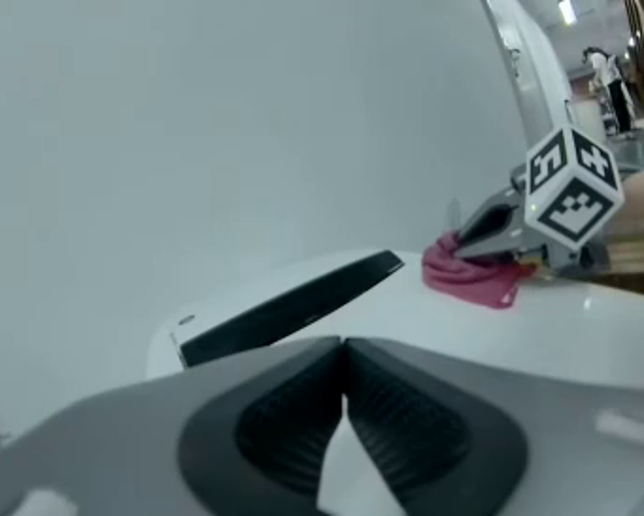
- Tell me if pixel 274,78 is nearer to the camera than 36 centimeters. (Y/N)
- N.
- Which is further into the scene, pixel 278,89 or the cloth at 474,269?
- Pixel 278,89.
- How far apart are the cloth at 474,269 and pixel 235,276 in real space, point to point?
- 0.384 meters.
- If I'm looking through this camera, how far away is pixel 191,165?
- 0.448 meters.
